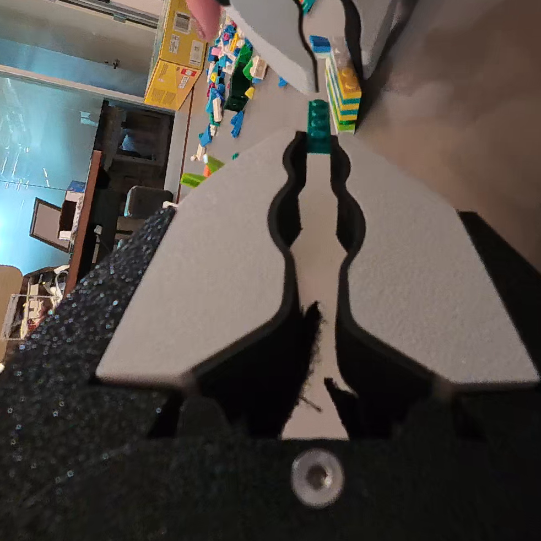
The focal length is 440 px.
**Taking depth into account, what's the distance between the spot at pixel (41,43) and the spot at pixel (393,193)?
A: 391.2 inches
B: 123.5 inches
C: 696.4 inches
D: 219.8 inches**
D

**The spot at pixel (412,109) from the spot at pixel (308,55), distance?
A: 0.6 inches
B: 0.4 inches
C: 1.8 inches
D: 1.1 inches**
C

**If you stretched a string from the spot at pixel (163,242) straight to the spot at pixel (320,222), how long would it be?
A: 2.6 inches
B: 11.2 inches
C: 1.3 inches
D: 5.5 inches**
D

**Report the depth value at the spot at pixel (68,218).
A: 78.5 inches
B: 53.5 inches**
A

**How far off is the spot at pixel (41,43) from whoever took this picture?
A: 114.4 inches
B: 74.1 inches
C: 176.7 inches
D: 272.9 inches**
C

**What's the distance from my viewpoint to the spot at pixel (320,222)?
A: 8.6 inches
B: 18.7 inches**
A

